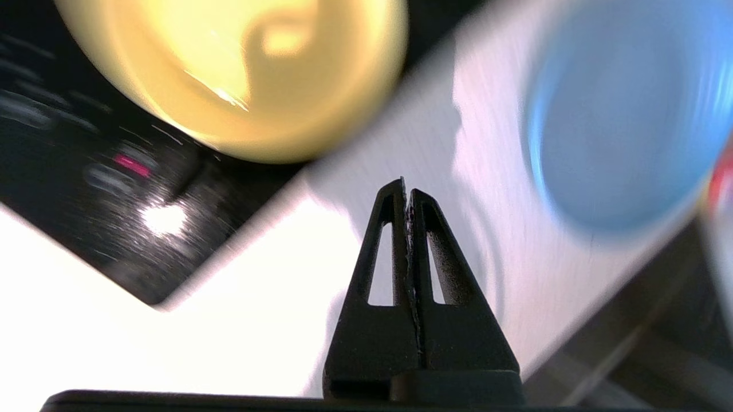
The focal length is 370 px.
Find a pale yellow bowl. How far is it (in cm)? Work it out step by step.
Position in the image: (265, 73)
Opposite edges: (110, 81), (395, 81)
Apparent size = 395 − 110 = 285 px
True size ≈ 16.1 cm
Depth = focal length × true size / apparent size = 370 × 16.1 / 285 = 20.9 cm
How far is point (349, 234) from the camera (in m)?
0.260
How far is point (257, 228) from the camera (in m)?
0.237
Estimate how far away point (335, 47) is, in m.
0.215
